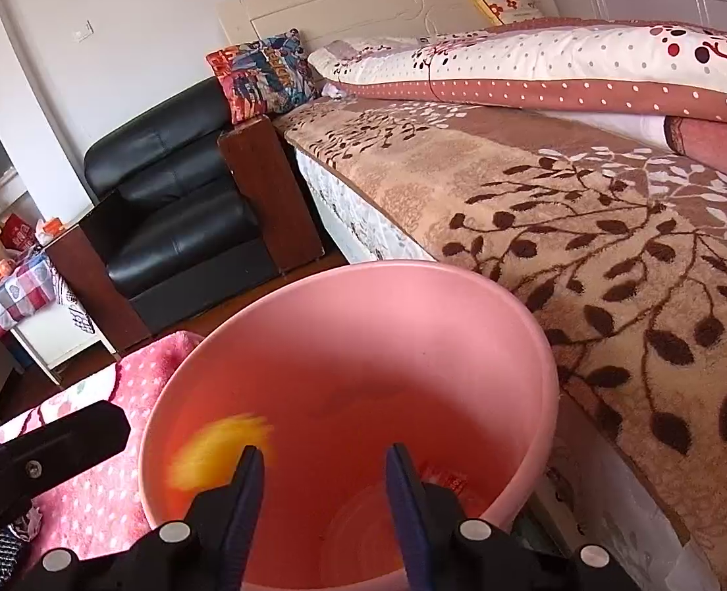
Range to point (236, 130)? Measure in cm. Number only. 118.9
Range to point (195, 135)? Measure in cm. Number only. 153.8
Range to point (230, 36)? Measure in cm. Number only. 147.0
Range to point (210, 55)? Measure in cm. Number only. 141.3
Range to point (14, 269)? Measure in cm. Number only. 122.0
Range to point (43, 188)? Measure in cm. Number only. 148.7
